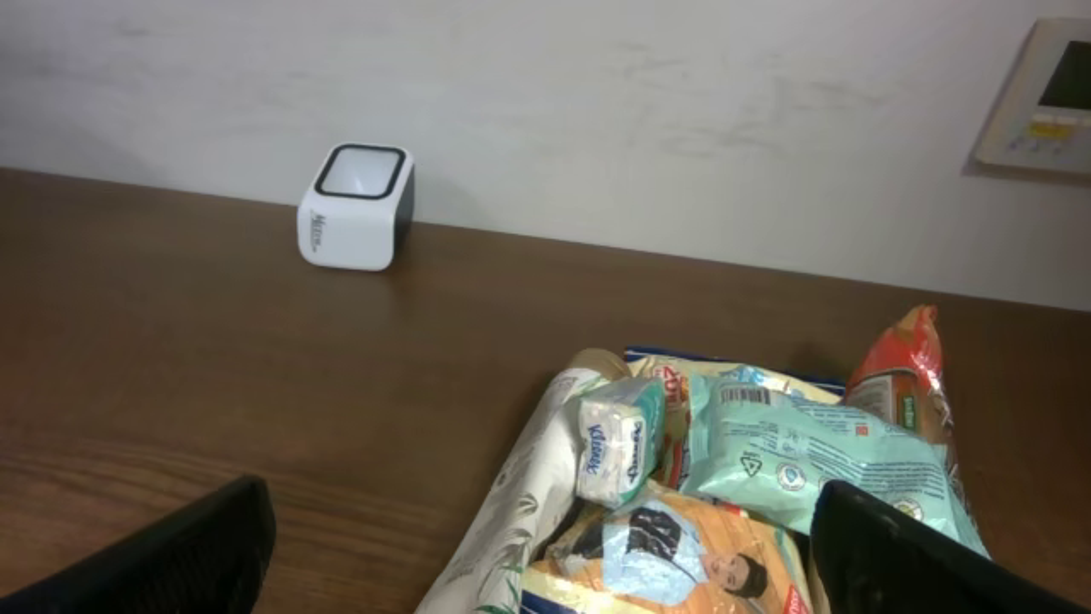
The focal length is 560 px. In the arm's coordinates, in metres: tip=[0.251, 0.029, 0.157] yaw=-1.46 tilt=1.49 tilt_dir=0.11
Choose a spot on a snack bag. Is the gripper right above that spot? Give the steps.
Snack bag: at (672, 555)
Spot straight below the gripper: below the picture
Offset right in the picture ≈ 0.066 m
Offset up in the picture ≈ 0.089 m
Picture right, in the arm's axes = (cos(yaw), sin(yaw)) = (cos(-1.46), sin(-1.46)) = (0.111, -0.994)
Picture up, in the arm's axes = (-sin(yaw), cos(yaw)) = (0.994, 0.111)
Move = offset right × picture right + offset up × picture up = 0.066 × (0.111, -0.994) + 0.089 × (0.994, 0.111) = (0.096, -0.056) m
Goal = tip + move = (0.251, 0.029) + (0.096, -0.056) = (0.347, -0.027) m
Length of the move = √(0.096² + (-0.056)²) = 0.111 m
Lined up (within 0.02 m)? 0.111 ≥ 0.02, so no
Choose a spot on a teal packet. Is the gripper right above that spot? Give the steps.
Teal packet: at (778, 442)
Spot straight below the gripper: below the picture
Offset right in the picture ≈ 0.114 m
Offset up in the picture ≈ 0.124 m
Picture right, in the arm's axes = (cos(yaw), sin(yaw)) = (cos(-1.46), sin(-1.46)) = (0.111, -0.994)
Picture up, in the arm's axes = (-sin(yaw), cos(yaw)) = (0.994, 0.111)
Move = offset right × picture right + offset up × picture up = 0.114 × (0.111, -0.994) + 0.124 × (0.994, 0.111) = (0.136, -0.100) m
Goal = tip + move = (0.251, 0.029) + (0.136, -0.100) = (0.387, -0.071) m
Length of the move = √(0.136² + (-0.100)²) = 0.169 m
Lined up (within 0.02 m)? 0.169 ≥ 0.02, so no
